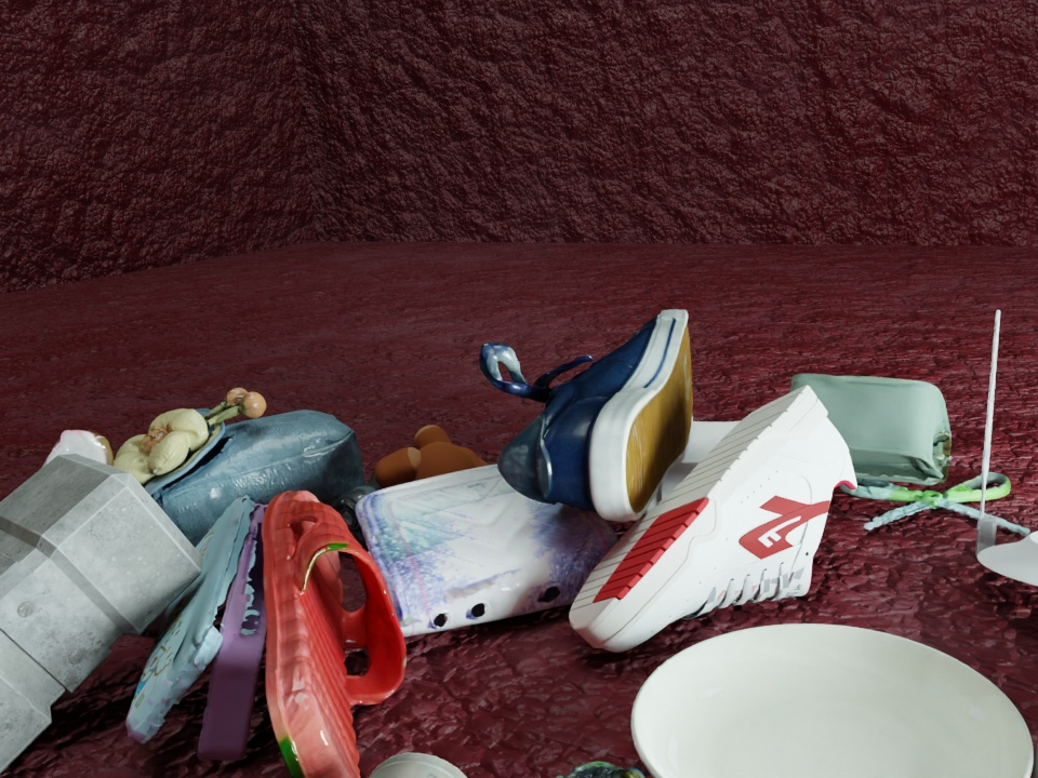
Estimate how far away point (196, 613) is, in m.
0.553
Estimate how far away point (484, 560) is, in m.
0.641
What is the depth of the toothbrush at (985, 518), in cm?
67.2
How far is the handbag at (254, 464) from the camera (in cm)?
81.5
